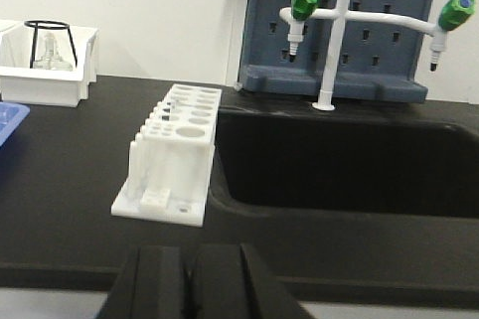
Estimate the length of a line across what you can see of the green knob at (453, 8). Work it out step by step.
Physical size ≈ 3.9 cm
Opposite edges: (447, 2), (465, 21)
Size in pixels = sqrt((465 - 447)^2 + (21 - 2)^2) = 26 px
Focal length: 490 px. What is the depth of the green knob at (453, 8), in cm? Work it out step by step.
Depth = focal length * physical size / size in pixels = 490 * 3.9 / 26 = 73.5 cm
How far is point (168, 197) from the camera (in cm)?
53.1
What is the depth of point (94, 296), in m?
0.444
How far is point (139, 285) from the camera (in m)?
0.102
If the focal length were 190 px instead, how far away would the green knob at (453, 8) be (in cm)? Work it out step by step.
Depth = focal length * physical size / size in pixels = 190 * 3.9 / 26 = 28.5 cm
